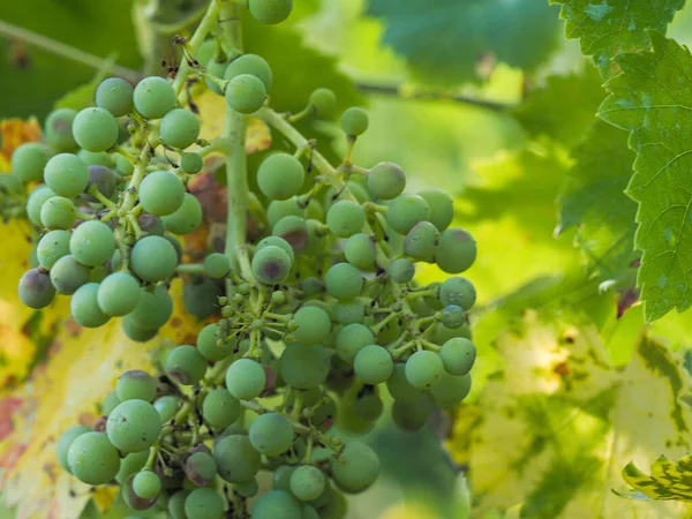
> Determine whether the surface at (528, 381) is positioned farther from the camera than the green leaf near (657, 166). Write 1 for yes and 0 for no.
1
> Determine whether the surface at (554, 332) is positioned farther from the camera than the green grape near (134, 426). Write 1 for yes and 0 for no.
1
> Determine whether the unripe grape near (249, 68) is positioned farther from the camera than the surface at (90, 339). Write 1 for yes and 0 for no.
0
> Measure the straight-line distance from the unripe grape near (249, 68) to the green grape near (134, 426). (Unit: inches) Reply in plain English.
Roughly 3.6 inches.
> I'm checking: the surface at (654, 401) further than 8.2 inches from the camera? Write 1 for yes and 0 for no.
1
